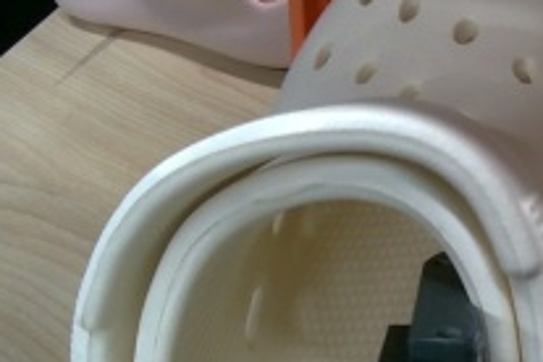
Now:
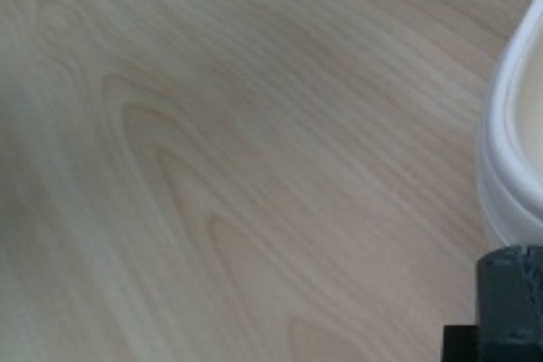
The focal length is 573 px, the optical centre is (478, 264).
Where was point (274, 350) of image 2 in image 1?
out of view
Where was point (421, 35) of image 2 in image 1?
hidden
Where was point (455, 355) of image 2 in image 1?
on the gripper
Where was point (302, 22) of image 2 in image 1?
[33, 323]
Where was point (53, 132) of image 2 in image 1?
out of view
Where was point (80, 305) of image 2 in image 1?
out of view
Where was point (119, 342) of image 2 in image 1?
out of view
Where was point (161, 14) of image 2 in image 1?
out of view
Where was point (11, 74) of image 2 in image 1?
out of view
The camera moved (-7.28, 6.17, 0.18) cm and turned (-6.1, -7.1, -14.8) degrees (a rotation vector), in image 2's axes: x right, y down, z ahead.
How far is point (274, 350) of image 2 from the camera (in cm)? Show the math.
Same point in image 1: out of view, so can't triangulate
Depth by eye ≈ 17.7 cm
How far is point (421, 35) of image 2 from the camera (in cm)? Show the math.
Same point in image 1: hidden, so can't triangulate
Depth by eye ≈ 23.0 cm
